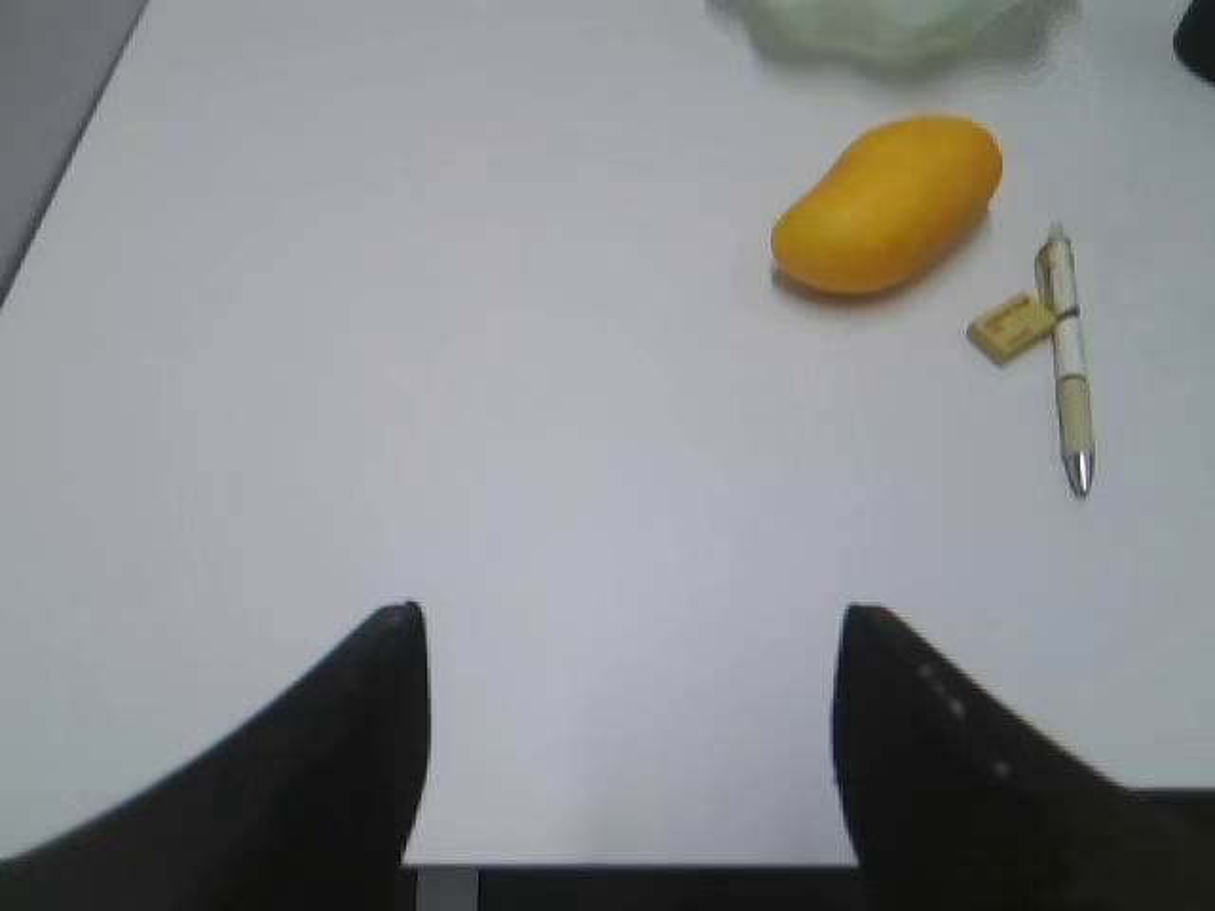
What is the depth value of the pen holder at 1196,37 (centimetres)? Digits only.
50.3
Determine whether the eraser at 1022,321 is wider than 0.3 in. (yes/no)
yes
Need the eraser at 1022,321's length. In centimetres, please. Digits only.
3.5
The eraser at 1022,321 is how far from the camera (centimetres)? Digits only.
40.9
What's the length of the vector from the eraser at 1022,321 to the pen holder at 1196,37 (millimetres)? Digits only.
231
